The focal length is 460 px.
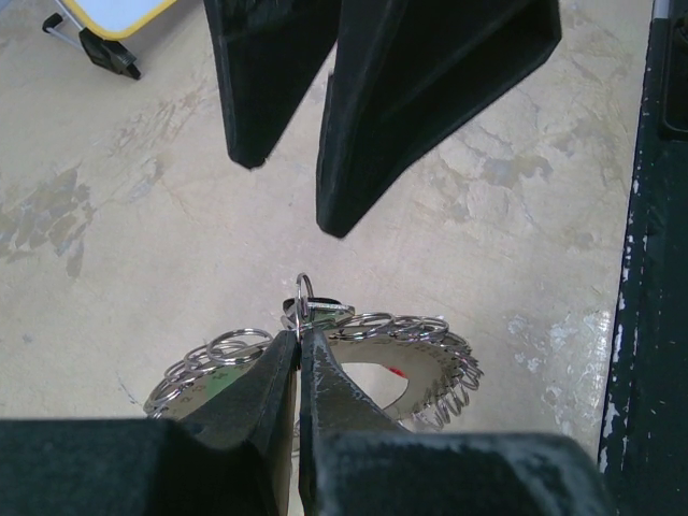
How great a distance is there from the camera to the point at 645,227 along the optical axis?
0.979 ft

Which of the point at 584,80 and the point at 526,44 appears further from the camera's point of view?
the point at 584,80

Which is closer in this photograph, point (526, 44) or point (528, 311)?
point (526, 44)

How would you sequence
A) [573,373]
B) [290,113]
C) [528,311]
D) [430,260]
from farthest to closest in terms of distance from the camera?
[430,260] > [528,311] > [573,373] > [290,113]

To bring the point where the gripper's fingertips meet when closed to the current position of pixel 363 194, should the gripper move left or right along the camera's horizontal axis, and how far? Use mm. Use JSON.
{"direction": "right", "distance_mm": 19}

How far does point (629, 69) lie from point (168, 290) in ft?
1.279

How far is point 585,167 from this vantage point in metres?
0.329

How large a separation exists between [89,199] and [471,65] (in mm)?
353

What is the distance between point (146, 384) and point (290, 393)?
0.230 metres

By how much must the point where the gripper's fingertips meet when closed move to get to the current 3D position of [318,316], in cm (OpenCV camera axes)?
(0.5, -0.7, 0.2)

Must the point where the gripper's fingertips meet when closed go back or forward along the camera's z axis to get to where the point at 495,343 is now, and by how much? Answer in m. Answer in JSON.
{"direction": "forward", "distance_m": 0.130}

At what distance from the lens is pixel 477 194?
1.081 feet

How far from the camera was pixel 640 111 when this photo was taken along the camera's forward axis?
1.132ft

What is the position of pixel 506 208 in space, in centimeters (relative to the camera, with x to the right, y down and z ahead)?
(11.1, -3.4, 32.1)

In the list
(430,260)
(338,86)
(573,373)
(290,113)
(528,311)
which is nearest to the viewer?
(338,86)

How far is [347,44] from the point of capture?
0.098 m

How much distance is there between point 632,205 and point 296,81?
258 millimetres

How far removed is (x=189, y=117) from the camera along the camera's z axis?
16.07 inches

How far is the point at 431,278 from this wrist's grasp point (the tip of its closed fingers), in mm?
171

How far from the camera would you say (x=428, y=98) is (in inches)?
4.85

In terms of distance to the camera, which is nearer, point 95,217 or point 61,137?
point 95,217

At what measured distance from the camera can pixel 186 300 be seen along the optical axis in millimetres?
318

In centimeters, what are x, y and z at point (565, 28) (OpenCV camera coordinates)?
(18.8, -19.5, 39.8)

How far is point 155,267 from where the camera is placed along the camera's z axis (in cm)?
33.5

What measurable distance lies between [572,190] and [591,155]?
3.5 centimetres

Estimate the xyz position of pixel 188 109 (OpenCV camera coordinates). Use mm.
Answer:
(-141, -135, 413)

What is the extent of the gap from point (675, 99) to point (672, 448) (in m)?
0.240
